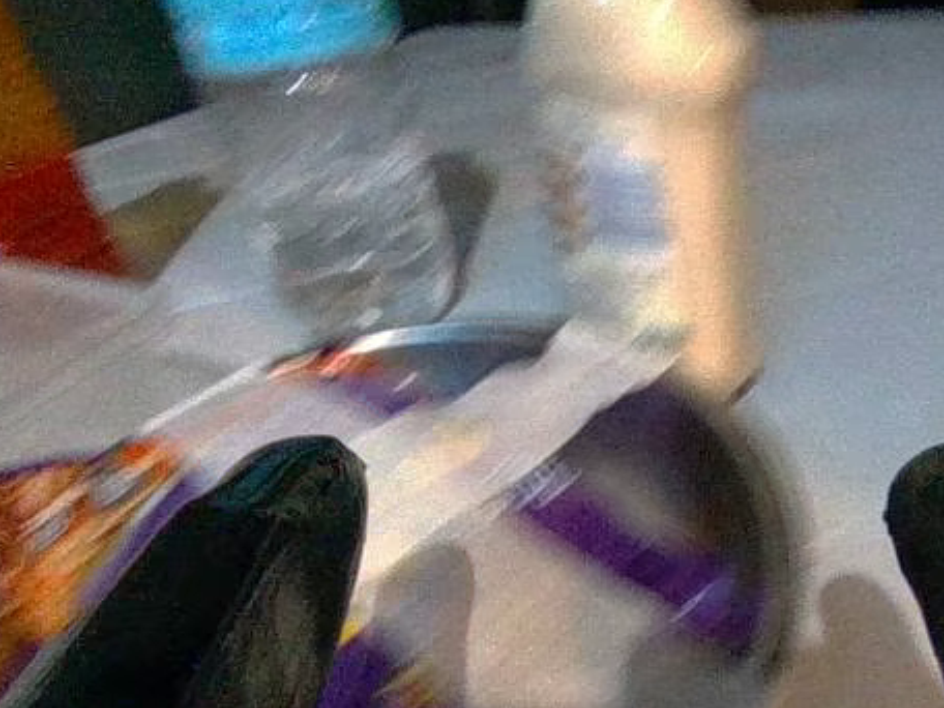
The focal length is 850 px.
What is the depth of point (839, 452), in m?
0.218
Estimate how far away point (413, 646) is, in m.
0.141
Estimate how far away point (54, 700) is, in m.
0.058
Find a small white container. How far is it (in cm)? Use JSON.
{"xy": [640, 52], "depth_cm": 17.1}
